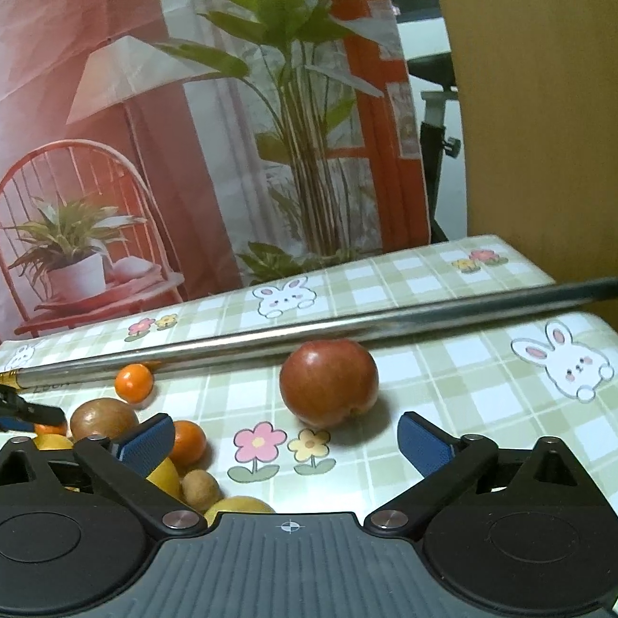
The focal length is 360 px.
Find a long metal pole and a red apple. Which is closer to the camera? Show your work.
Long metal pole: pixel (240, 348), depth ≈ 33.3 cm
Red apple: pixel (330, 378), depth ≈ 23.2 cm
Depths: 23.2 < 33.3
Closer: red apple
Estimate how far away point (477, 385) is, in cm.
25.5
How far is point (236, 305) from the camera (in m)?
0.447
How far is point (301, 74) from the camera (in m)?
0.479
